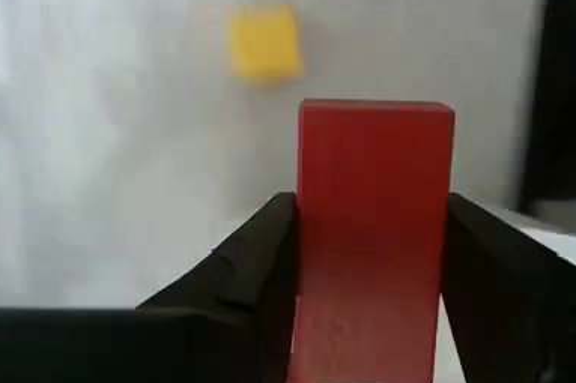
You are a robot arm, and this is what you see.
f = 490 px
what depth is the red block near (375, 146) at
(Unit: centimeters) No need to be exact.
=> 9
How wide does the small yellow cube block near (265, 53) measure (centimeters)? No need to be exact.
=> 3
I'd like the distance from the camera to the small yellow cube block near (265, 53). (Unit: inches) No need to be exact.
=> 9
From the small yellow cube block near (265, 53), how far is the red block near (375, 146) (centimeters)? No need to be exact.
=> 14
